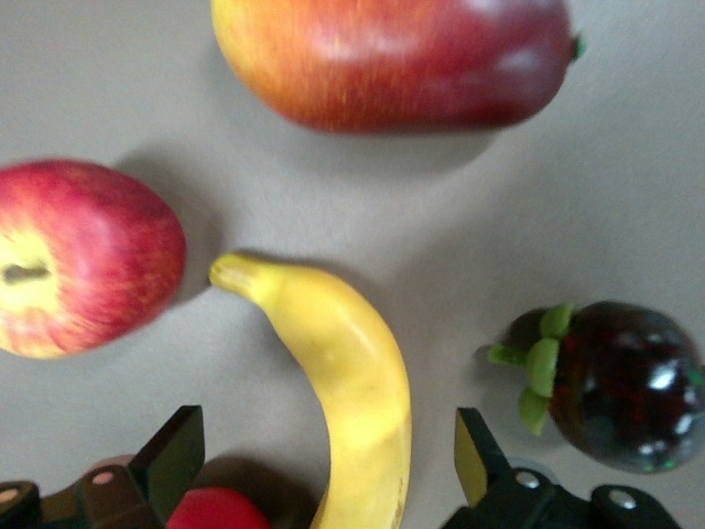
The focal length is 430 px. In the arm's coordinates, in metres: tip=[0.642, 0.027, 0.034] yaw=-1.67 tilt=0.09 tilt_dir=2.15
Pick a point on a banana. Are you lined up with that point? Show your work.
Banana: pixel (338, 338)
Where the gripper would land: (330, 424)
Offset right in the image: about 0.004 m
Offset up in the image: about 0.036 m
Image right, in the arm's axes = (cos(yaw), sin(yaw)) = (cos(-1.67), sin(-1.67)) = (-0.099, -0.995)
Image up, in the arm's axes = (-sin(yaw), cos(yaw)) = (0.995, -0.099)
Move = offset right * image right + offset up * image up = 0.004 * (-0.099, -0.995) + 0.036 * (0.995, -0.099) = (0.035, -0.008) m
New position = tip + move = (0.642, 0.027) + (0.035, -0.008) = (0.677, 0.019) m
Length of the move = sqrt(0.035^2 + (-0.008)^2) = 0.036 m
Lined up (within 0.02 m)? 0.036 >= 0.02, so no
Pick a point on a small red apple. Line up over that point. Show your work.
Small red apple: pixel (212, 507)
Where the gripper would land: (330, 424)
Offset right in the image: about -0.052 m
Offset up in the image: about -0.040 m
Image right, in the arm's axes = (cos(yaw), sin(yaw)) = (cos(-1.67), sin(-1.67)) = (-0.099, -0.995)
Image up, in the arm's axes = (-sin(yaw), cos(yaw)) = (0.995, -0.099)
Move = offset right * image right + offset up * image up = -0.052 * (-0.099, -0.995) + (-0.040) * (0.995, -0.099) = (-0.035, 0.056) m
New position = tip + move = (0.642, 0.027) + (-0.035, 0.056) = (0.607, 0.083) m
Length of the move = sqrt((-0.035)^2 + 0.056^2) = 0.066 m
Already lined up (within 0.02 m)? 0.066 >= 0.02, so no
